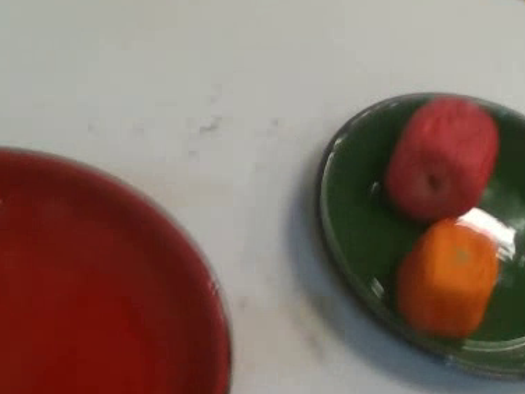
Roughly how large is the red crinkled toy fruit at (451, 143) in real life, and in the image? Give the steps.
Real span ~ 8.3 cm
Opposite edges: (414, 218), (472, 103)
Span in pixels = sqrt((472 - 414)**2 + (218 - 103)**2) = 129 px
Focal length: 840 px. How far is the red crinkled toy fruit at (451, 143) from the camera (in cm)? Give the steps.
Distance = focal length * real span / span in pixels = 840 * 8.3 / 129 = 54.0 cm
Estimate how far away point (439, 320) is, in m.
0.515
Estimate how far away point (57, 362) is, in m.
0.452
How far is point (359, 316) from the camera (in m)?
0.524
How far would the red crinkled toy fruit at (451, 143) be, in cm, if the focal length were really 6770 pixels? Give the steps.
Distance = focal length * real span / span in pixels = 6770 * 8.3 / 129 = 435.6 cm
